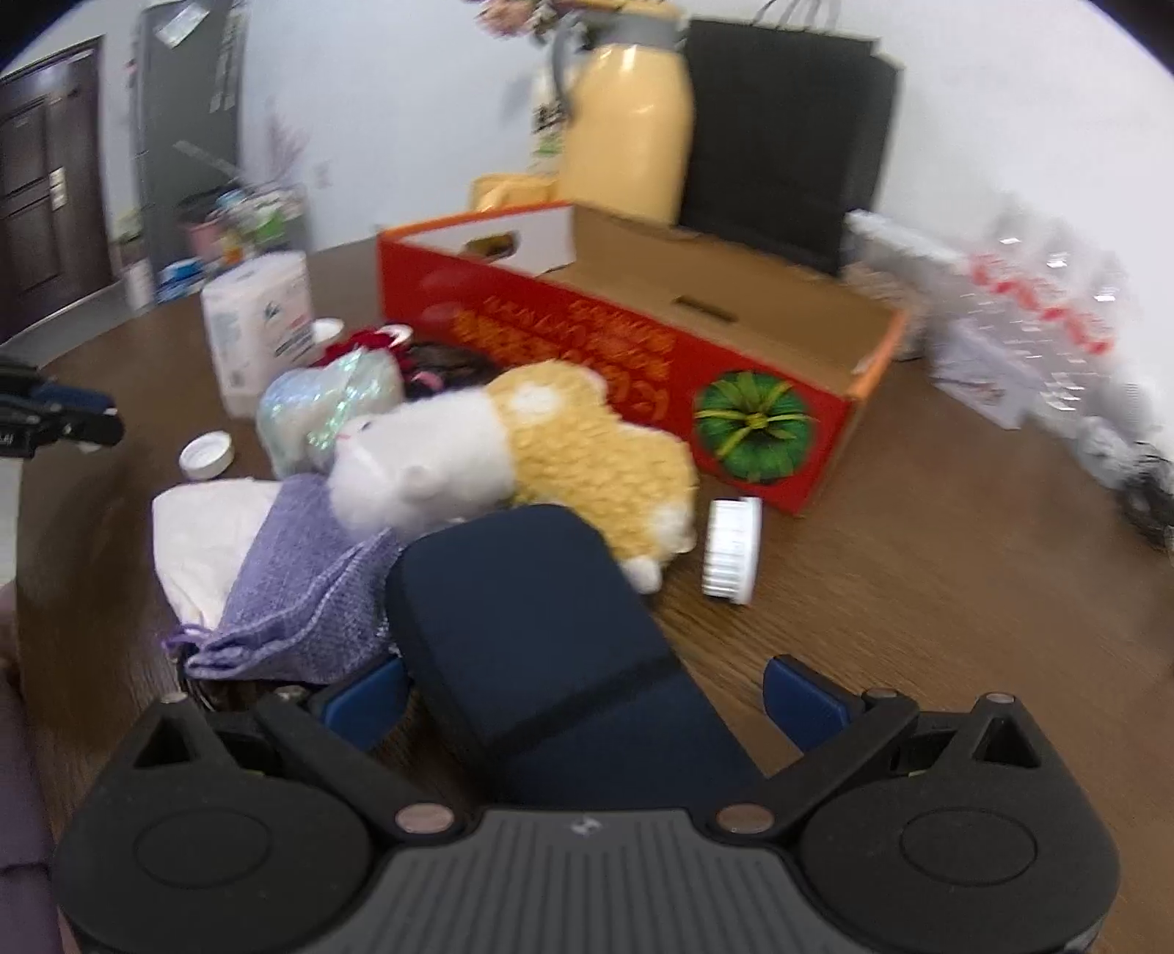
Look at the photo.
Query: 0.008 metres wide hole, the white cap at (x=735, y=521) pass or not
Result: nope
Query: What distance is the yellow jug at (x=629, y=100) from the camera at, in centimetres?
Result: approx. 41.6 centimetres
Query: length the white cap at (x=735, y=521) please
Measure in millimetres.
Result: approx. 36 millimetres
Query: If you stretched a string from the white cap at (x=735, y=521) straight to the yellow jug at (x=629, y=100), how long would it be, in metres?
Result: approx. 0.477 metres
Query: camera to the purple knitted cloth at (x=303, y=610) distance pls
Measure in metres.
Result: approx. 0.145 metres
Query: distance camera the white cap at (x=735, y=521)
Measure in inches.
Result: approx. 7.5 inches
